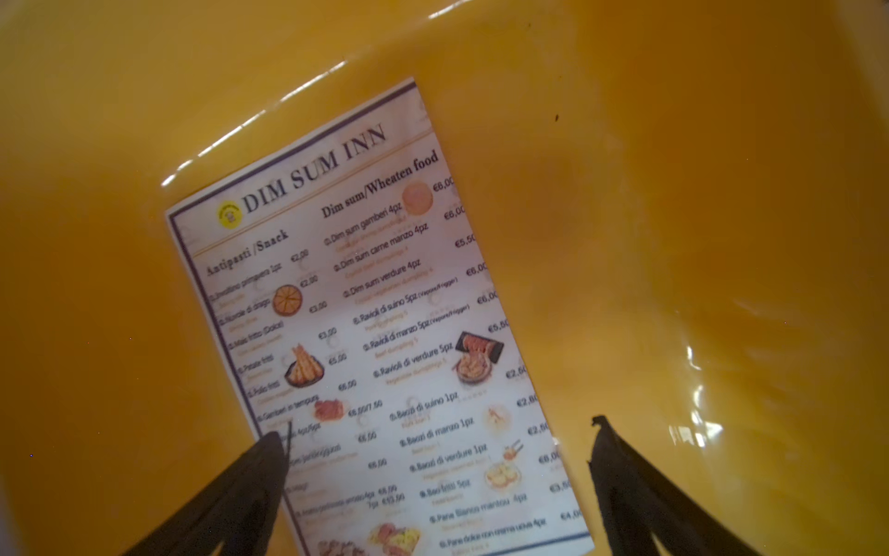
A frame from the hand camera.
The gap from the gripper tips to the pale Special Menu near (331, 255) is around 9.2cm.
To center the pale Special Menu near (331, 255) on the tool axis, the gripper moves 5.0cm to the left and 2.9cm up.
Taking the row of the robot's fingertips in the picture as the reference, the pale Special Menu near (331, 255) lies above it.
